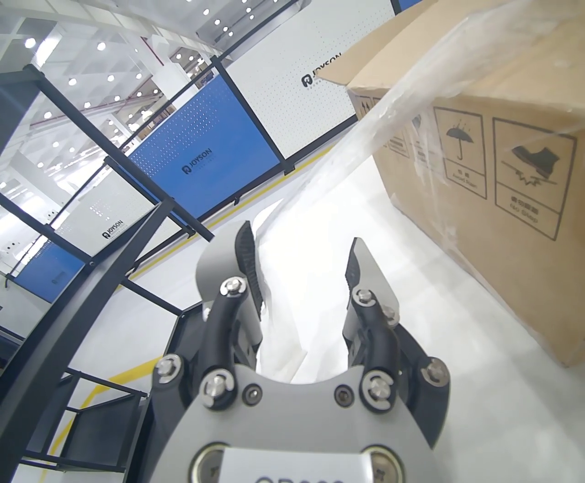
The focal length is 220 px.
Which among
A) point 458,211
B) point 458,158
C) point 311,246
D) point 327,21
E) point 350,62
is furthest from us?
point 327,21

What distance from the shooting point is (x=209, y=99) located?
1920 mm

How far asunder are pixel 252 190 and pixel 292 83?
117.5 centimetres

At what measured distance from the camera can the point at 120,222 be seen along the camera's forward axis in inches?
97.84

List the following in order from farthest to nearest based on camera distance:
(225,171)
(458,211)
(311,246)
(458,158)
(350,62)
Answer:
(225,171)
(311,246)
(350,62)
(458,211)
(458,158)

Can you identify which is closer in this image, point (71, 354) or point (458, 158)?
point (458, 158)

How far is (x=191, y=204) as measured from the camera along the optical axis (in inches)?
99.27

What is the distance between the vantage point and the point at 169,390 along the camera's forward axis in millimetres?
63

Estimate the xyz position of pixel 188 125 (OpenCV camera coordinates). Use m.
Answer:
(-1.052, -1.109, 2.022)

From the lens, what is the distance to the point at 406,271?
0.23 meters

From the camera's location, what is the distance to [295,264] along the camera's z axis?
0.34 metres

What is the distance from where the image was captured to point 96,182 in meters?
2.23

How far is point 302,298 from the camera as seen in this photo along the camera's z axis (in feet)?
0.92

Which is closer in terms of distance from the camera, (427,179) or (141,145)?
(427,179)

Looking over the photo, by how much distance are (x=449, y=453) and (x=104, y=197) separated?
10.415 ft

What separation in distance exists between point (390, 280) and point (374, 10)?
2.42 metres

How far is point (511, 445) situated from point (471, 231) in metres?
0.14

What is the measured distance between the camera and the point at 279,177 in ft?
8.00

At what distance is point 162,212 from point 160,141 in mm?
2092

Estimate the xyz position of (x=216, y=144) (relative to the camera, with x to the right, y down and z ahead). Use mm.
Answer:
(-824, -978, 2156)

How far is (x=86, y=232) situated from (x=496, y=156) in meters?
3.57

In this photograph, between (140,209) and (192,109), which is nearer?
(192,109)

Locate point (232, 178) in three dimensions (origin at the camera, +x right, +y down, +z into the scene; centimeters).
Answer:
(-72.7, -70.3, 239.0)
